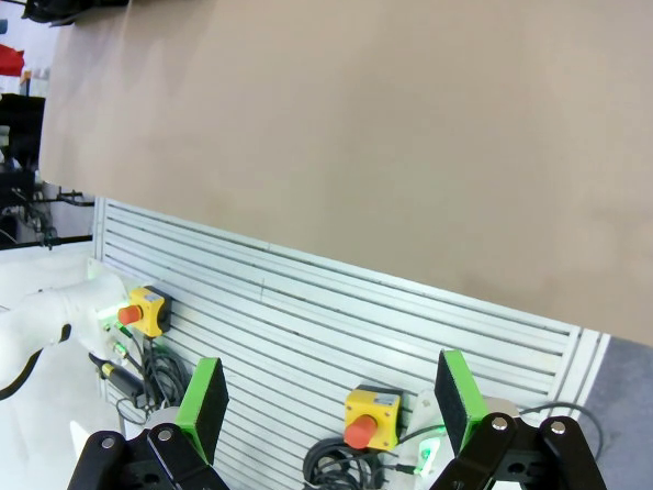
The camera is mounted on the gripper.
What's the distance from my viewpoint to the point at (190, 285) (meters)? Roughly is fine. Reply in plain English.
From the viewpoint of this photo, the point at (190, 285) is 0.74 m away.

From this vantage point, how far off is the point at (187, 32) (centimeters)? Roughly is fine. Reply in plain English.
Looking through the camera, the point at (187, 32) is about 50 cm away.

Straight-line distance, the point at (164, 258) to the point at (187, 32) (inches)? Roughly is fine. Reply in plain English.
The segment joining the point at (164, 258) and the point at (187, 32) has a length of 18 in.

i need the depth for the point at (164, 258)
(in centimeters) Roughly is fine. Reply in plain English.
Relative to the camera, the point at (164, 258) sits at a depth of 76 cm.

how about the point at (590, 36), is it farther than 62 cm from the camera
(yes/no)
No

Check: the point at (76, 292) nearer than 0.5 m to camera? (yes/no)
No

